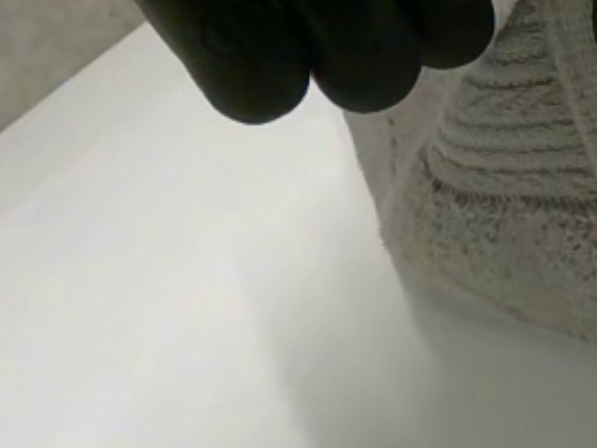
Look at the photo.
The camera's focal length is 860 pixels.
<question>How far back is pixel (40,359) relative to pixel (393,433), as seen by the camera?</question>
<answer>The depth of pixel (40,359) minus the depth of pixel (393,433) comes out to 14.3 cm.</answer>
